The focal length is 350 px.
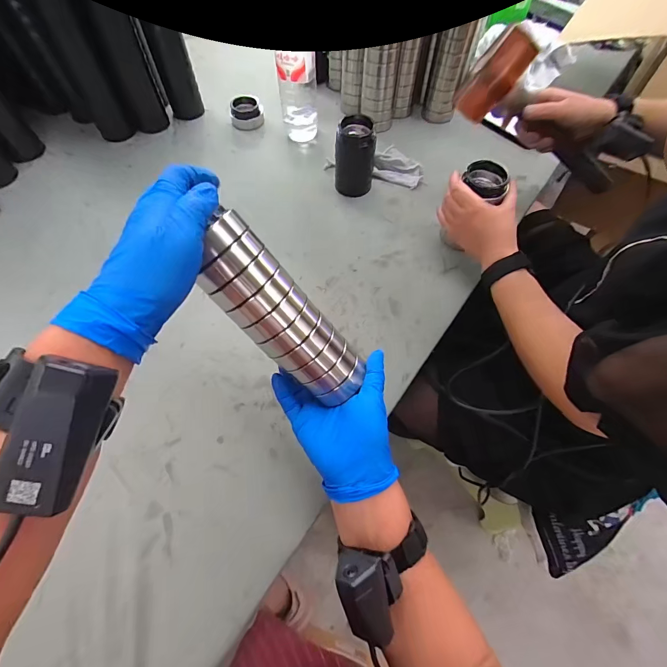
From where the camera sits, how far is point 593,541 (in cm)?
58.3

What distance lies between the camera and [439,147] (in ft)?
2.40

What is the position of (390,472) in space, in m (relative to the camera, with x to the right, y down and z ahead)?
(0.050, 0.122, 0.305)

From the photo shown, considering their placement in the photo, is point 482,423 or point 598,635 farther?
point 598,635

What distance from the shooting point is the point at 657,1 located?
601mm

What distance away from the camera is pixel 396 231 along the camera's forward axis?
22.70 inches

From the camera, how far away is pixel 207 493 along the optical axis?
0.39 metres

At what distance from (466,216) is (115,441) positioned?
1.700 ft

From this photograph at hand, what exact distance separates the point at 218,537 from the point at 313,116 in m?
0.70

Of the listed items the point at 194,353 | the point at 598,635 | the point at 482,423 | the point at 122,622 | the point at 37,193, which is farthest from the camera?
the point at 598,635

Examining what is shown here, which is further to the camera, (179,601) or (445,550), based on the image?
(445,550)

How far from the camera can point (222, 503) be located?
1.256 feet

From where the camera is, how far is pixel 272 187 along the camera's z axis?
60.5 cm

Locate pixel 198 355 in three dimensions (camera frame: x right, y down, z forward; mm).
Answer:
(-181, 30, 465)

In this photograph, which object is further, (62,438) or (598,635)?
(598,635)

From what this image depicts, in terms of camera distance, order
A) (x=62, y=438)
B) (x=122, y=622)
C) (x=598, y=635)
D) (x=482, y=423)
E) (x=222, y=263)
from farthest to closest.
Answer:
(x=598, y=635), (x=482, y=423), (x=122, y=622), (x=222, y=263), (x=62, y=438)

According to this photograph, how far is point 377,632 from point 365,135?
23.44 inches

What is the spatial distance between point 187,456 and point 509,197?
525 mm

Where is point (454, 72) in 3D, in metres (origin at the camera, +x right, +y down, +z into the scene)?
(0.221, -0.477, 0.635)

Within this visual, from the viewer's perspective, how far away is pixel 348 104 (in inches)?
28.13

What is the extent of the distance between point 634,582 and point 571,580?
0.606 ft

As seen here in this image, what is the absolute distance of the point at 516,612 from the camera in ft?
2.89

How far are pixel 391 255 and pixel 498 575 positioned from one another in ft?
2.97
